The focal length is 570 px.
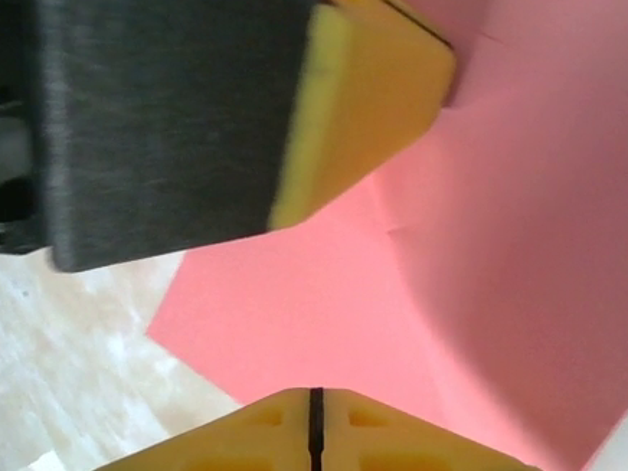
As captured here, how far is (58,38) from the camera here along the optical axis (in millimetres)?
63

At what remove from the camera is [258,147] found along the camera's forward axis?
0.251ft

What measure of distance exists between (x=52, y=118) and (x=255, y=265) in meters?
0.086

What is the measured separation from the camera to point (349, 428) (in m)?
0.077

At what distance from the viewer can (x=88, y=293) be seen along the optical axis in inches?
8.50

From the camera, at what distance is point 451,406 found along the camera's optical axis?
4.91 inches

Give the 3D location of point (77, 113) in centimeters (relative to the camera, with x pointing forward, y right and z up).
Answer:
(6.9, -2.9, 1.5)

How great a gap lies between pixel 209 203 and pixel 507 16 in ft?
0.192

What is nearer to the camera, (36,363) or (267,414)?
(267,414)

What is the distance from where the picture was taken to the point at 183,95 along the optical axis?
70mm

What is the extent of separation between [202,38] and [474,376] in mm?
88

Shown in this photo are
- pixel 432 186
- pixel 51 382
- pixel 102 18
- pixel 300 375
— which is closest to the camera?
pixel 102 18

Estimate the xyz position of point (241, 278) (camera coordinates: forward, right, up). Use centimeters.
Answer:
(15.6, -2.0, -1.2)

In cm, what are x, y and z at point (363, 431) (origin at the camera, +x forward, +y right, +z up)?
(7.6, 0.7, -2.6)

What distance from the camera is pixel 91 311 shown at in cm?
21.8

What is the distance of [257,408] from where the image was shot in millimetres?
83

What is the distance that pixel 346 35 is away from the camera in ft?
0.222

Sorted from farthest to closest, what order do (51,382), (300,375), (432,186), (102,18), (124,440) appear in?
(51,382) → (124,440) → (300,375) → (432,186) → (102,18)

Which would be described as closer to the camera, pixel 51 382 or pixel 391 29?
pixel 391 29

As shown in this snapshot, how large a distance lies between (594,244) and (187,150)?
2.70 inches

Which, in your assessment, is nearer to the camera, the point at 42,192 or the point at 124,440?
the point at 42,192

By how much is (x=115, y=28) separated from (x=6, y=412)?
0.319 m

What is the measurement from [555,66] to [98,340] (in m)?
0.192
